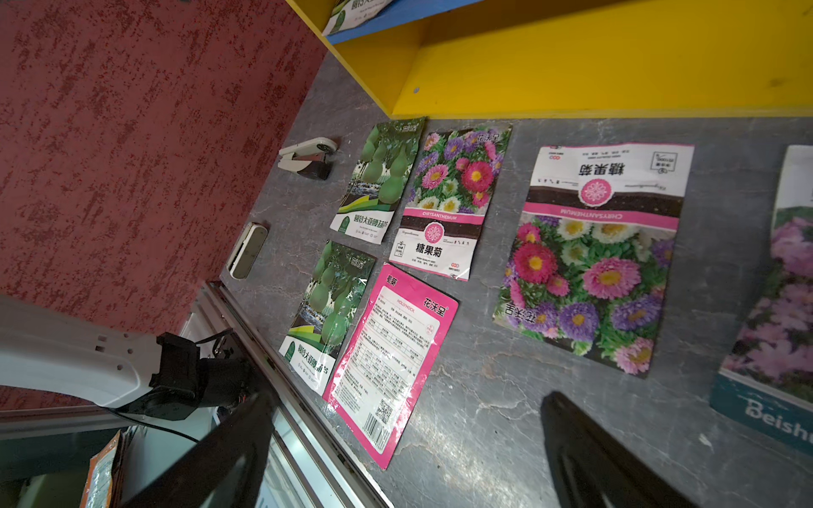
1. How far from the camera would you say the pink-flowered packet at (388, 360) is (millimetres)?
The pink-flowered packet at (388, 360) sits about 319 millimetres away.
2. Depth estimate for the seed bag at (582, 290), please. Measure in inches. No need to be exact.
Looks like 9 inches.
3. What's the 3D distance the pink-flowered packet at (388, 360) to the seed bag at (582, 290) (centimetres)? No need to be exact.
Roughly 20 centimetres.
